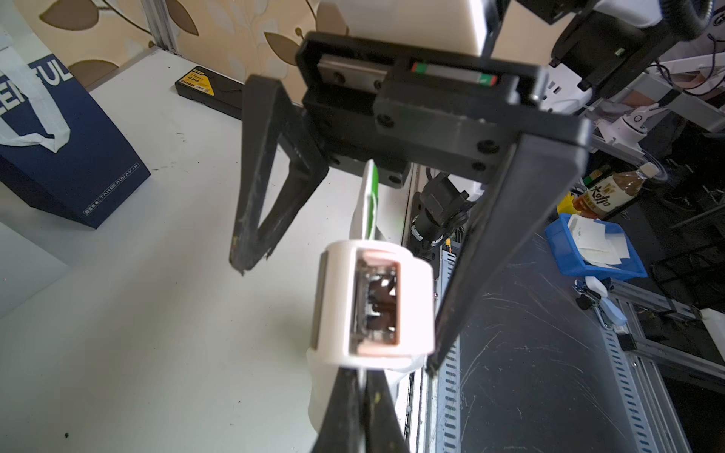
Query: I need to know: is the spot at x=305, y=82 nearer the camera than the spot at x=321, y=320 is?
Result: No
Query: Estimate how far from the lens the spot at x=533, y=360 is. I need it in mm.
Result: About 454 millimeters
Query: Along the viewing direction, how far away is the spot at x=630, y=168? I need it in mm.
Result: About 1018 millimeters
Query: Does the spot at x=202, y=287 or the spot at x=139, y=142 sit farther from the camera?
Result: The spot at x=139, y=142
Query: Find the depth of the spot at x=427, y=348. I need it in mm.
Result: About 83 millimeters
